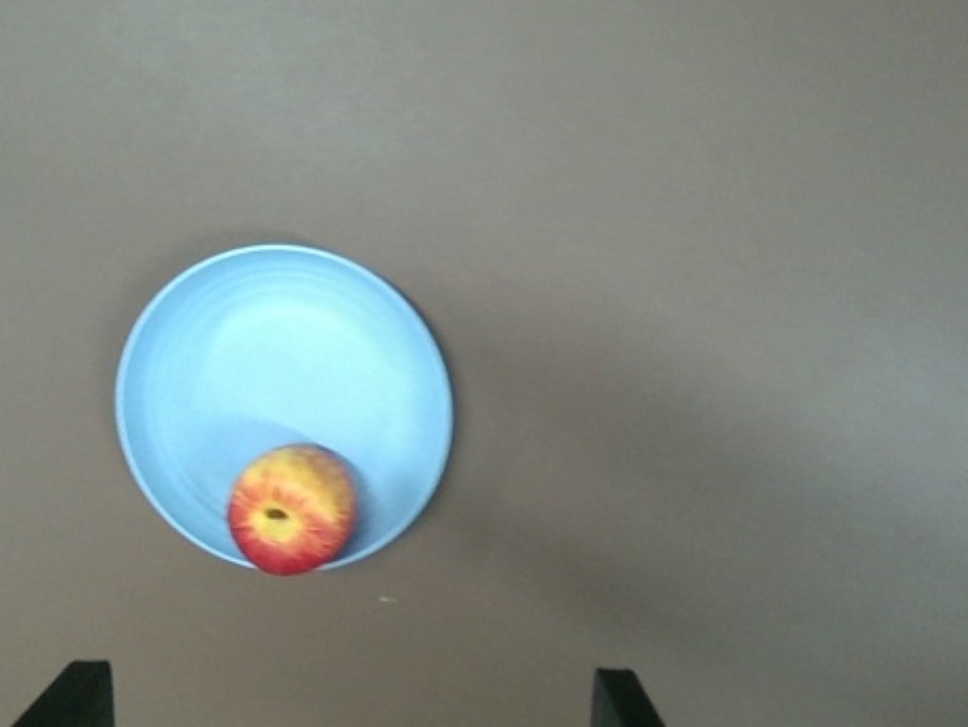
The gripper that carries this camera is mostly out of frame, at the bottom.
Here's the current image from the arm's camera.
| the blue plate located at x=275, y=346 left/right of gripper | left |
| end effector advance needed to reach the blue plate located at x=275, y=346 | 335 mm |
